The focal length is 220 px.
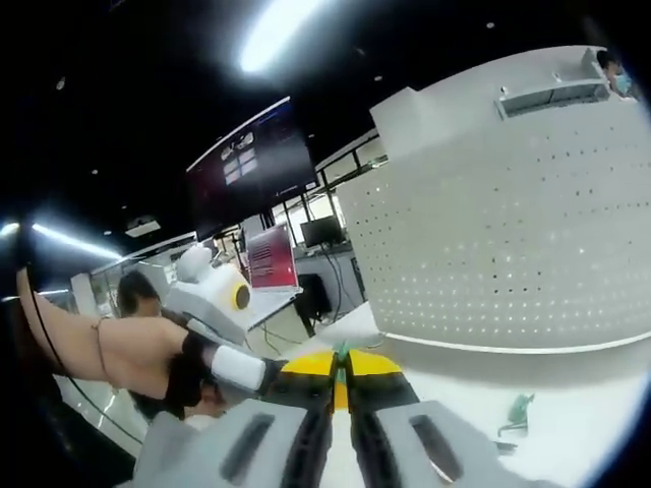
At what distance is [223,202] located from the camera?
2.379 feet

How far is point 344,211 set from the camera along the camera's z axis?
1.553ft

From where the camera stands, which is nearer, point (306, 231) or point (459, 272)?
point (459, 272)

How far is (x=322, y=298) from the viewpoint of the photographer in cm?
262.0

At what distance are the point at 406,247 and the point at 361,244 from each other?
4.39 inches

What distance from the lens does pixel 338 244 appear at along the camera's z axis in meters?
2.83

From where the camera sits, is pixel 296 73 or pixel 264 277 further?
pixel 296 73

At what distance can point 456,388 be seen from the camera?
251 millimetres

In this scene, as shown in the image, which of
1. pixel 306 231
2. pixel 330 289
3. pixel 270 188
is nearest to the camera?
pixel 270 188

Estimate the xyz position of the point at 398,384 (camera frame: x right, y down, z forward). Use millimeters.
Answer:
(23, 52, 68)

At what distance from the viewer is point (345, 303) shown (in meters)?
2.55

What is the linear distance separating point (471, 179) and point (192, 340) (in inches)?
14.25

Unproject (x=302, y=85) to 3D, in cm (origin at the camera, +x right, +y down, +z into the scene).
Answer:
(-43.2, -193.9, 197.4)

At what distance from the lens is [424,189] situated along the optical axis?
319 millimetres

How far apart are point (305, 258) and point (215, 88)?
2.40m

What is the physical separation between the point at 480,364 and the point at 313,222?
2.75 meters

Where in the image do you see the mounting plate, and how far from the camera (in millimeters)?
(509,234), 235 millimeters

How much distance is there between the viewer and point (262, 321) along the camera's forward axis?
580 millimetres
